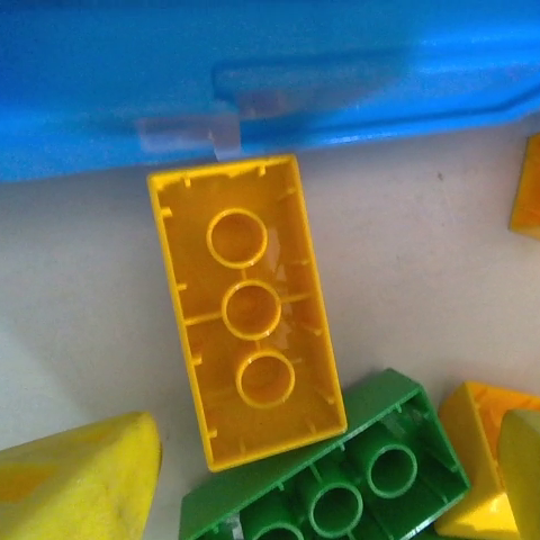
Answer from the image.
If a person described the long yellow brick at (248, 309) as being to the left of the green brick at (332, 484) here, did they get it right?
yes
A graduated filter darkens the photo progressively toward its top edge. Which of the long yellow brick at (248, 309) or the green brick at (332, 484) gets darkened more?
the long yellow brick
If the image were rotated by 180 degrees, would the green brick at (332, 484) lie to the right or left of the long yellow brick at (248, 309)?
left
